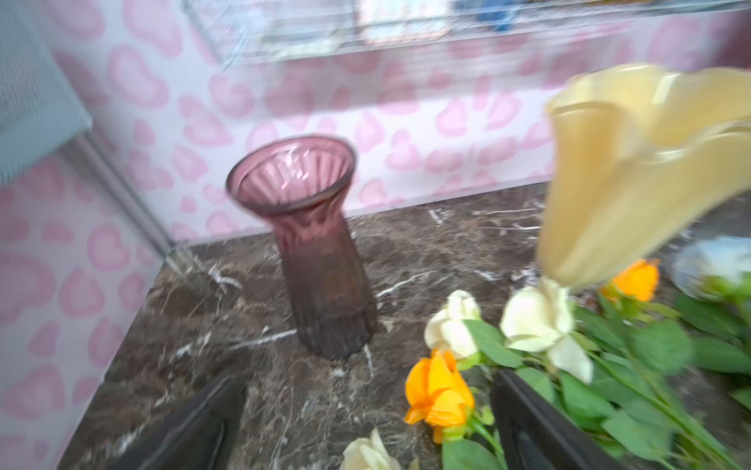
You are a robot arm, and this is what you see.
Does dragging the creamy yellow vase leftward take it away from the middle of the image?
No
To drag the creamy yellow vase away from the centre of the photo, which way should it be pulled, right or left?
Right
